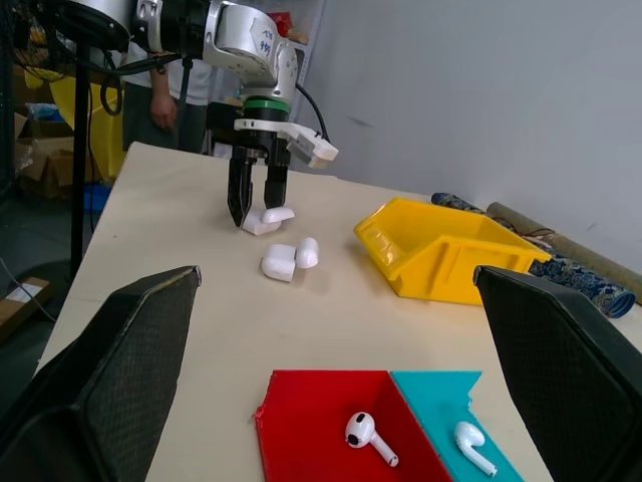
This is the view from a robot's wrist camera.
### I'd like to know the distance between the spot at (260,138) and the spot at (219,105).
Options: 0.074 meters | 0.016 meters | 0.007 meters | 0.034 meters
0.074 meters

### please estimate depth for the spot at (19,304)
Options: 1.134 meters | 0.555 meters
1.134 meters

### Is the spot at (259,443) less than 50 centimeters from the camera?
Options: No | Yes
Yes

